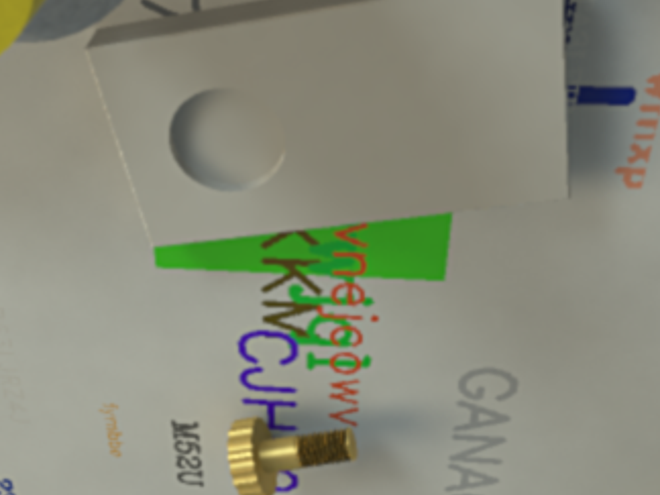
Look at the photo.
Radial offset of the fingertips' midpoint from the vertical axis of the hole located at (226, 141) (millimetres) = 30
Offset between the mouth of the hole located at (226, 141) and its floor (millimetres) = 4
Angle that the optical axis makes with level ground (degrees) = 54
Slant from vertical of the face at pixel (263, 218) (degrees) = 90
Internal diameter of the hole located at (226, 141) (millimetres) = 27
